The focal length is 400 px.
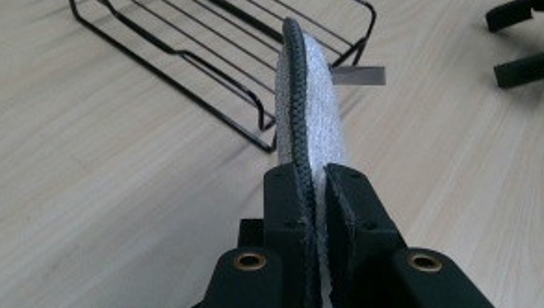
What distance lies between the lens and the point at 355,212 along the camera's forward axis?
0.083 m

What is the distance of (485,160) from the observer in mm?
308

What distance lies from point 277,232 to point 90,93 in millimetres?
241

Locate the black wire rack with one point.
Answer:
(208, 28)

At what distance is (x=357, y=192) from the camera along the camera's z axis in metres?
0.092

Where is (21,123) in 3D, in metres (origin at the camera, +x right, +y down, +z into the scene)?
(-0.155, -0.019, 0.251)

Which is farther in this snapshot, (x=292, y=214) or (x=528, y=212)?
(x=528, y=212)

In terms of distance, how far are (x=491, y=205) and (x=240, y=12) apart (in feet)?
0.854

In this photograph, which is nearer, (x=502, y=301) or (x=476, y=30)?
(x=502, y=301)

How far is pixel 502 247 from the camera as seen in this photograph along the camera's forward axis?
0.851 feet

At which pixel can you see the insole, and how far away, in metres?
(310, 104), 0.137 metres

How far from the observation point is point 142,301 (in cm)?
19.8

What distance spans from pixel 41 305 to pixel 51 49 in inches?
7.48

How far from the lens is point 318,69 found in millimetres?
161

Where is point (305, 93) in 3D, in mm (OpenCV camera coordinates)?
(11, -20, 138)

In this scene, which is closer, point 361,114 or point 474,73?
point 361,114

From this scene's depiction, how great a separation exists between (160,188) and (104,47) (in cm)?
13.5

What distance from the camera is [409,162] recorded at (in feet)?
0.958

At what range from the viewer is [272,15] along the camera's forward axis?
0.377 m
